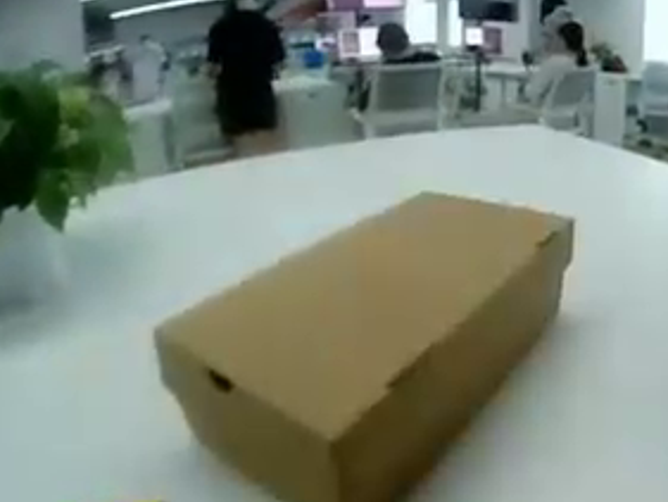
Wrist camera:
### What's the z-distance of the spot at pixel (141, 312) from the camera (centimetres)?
51.9 centimetres

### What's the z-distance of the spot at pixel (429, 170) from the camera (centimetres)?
91.6 centimetres

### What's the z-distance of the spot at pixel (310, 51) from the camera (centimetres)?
519.5 centimetres

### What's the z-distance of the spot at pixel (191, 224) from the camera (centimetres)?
77.1 centimetres

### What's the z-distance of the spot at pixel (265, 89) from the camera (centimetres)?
287.0 centimetres

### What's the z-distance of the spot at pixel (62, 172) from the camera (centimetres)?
53.6 centimetres

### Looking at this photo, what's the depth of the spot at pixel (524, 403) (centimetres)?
32.1 centimetres

